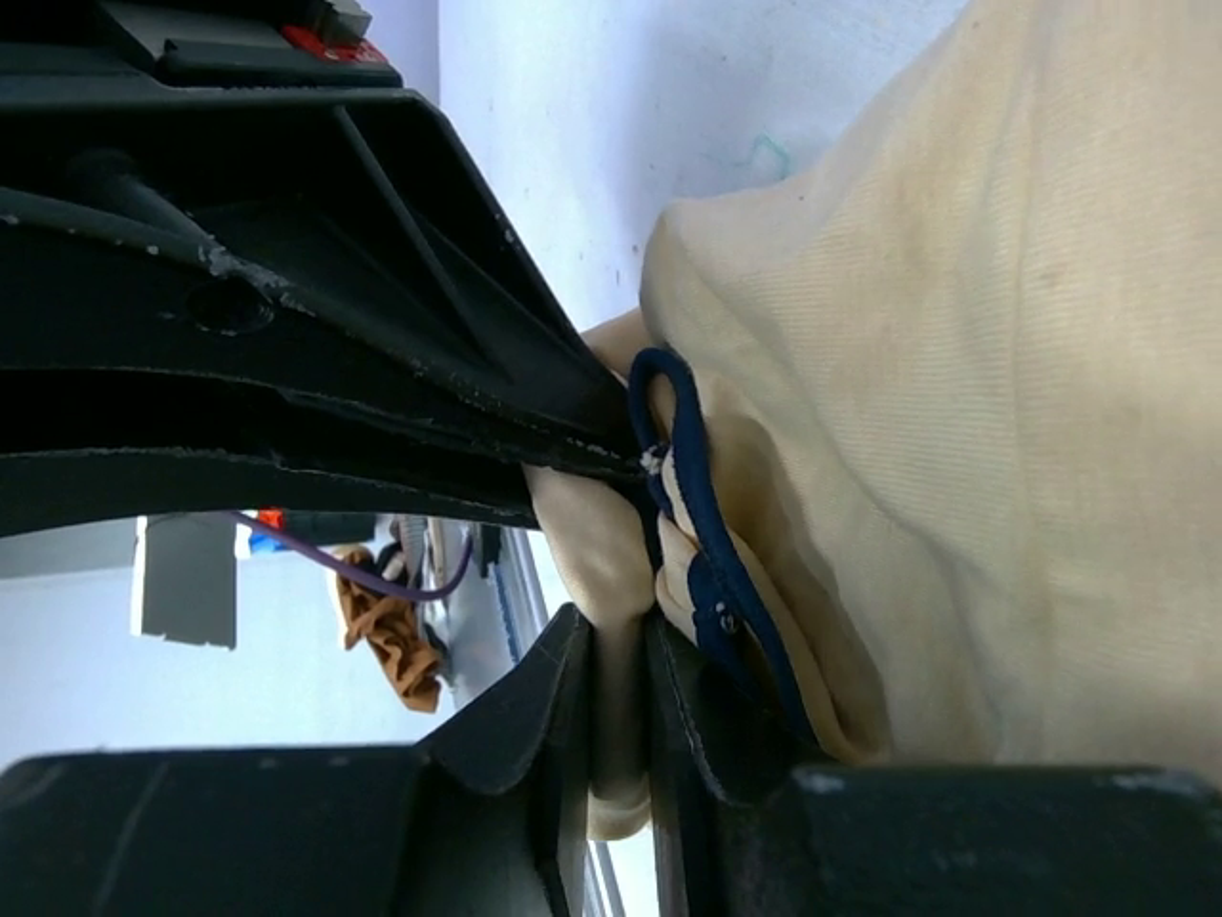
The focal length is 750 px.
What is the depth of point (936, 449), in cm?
7.2
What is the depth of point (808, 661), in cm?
10.2
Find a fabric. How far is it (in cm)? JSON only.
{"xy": [948, 335], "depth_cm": 7.0}
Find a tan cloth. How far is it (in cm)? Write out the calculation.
Pixel: (375, 619)
Edges: (337, 586), (438, 681)
Size in the image = √((438 - 337)² + (681 - 586)²) = 139 px
Real size ≈ 15.1 cm
Distance = focal length · real size / size in the image = 750 · 15.1 / 139 = 81.5 cm
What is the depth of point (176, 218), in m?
0.082
